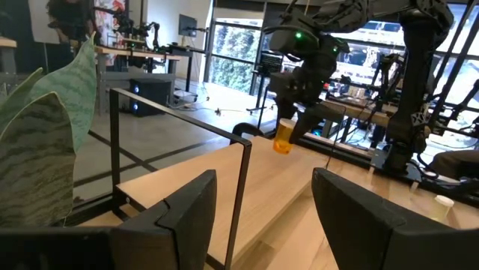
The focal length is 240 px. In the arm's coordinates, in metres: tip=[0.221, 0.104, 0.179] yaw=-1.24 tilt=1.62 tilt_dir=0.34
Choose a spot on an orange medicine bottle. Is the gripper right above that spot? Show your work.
Orange medicine bottle: pixel (284, 136)
Where the gripper would land: below the picture
Offset right in the picture ≈ 0.095 m
Offset up in the picture ≈ 0.381 m
Picture right, in the arm's axes = (cos(yaw), sin(yaw)) = (cos(-1.24), sin(-1.24)) = (0.325, -0.946)
Picture up, in the arm's axes = (-sin(yaw), cos(yaw)) = (0.946, 0.325)
Move = offset right · picture right + offset up · picture up = 0.095 · (0.325, -0.946) + 0.381 · (0.946, 0.325) = (0.391, 0.034) m
New position = tip + move = (0.221, 0.104) + (0.391, 0.034) = (0.612, 0.138) m
Distance to move = √(0.391² + 0.034²) = 0.392 m
Lined up (within 0.02 m)? 0.392 ≥ 0.02, so no
